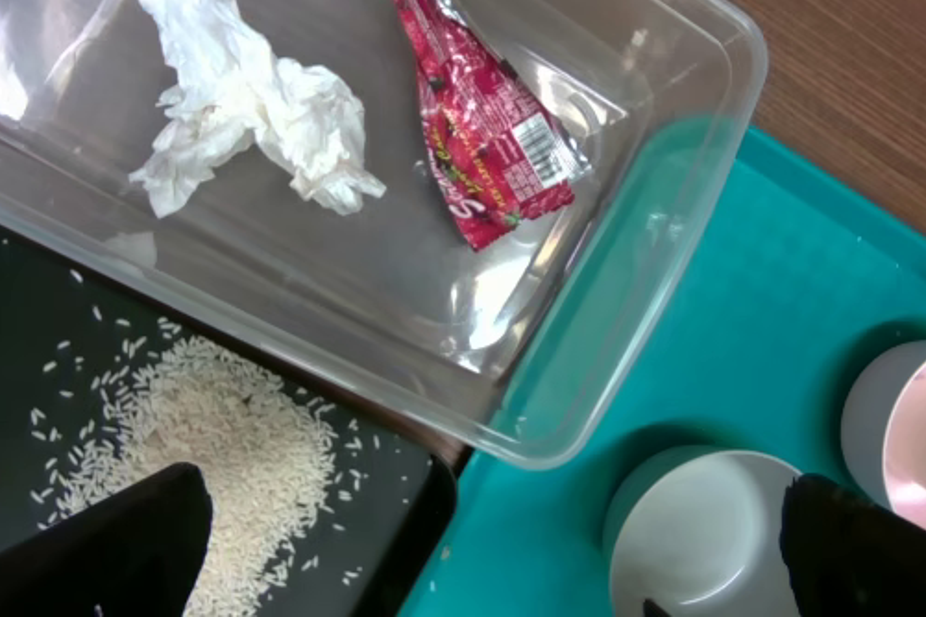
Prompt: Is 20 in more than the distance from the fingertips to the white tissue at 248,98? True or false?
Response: true

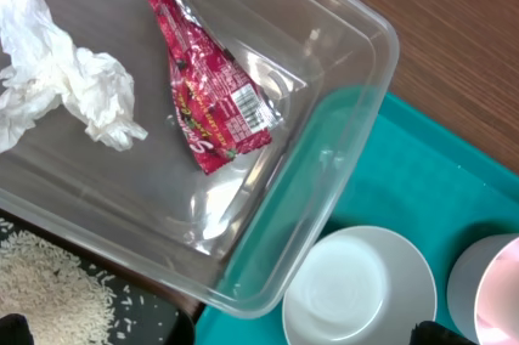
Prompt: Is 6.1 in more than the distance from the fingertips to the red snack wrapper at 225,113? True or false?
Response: false

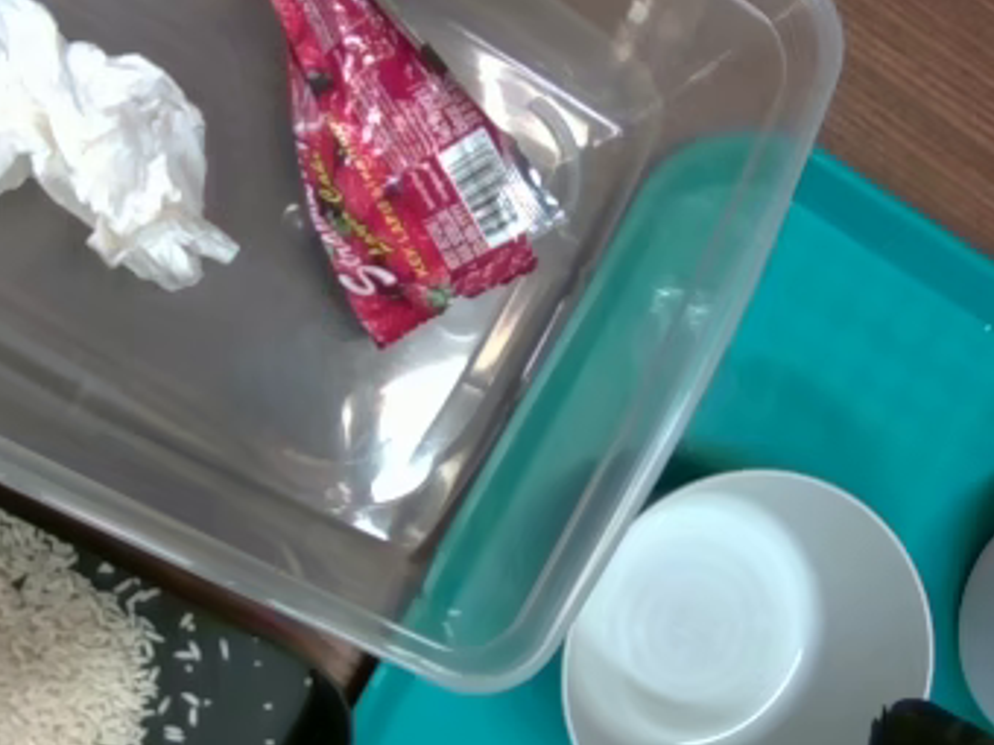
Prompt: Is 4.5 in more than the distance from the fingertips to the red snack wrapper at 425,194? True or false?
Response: false

